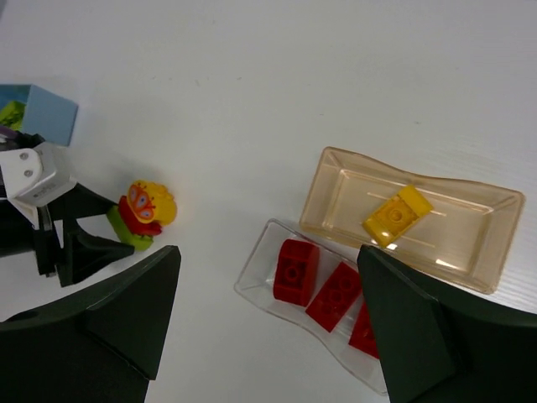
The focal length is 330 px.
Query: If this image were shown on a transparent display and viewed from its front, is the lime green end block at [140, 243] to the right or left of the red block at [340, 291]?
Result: Left.
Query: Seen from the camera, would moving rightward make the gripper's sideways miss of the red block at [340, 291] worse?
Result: No.
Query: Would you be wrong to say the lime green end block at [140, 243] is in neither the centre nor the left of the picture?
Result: Yes.
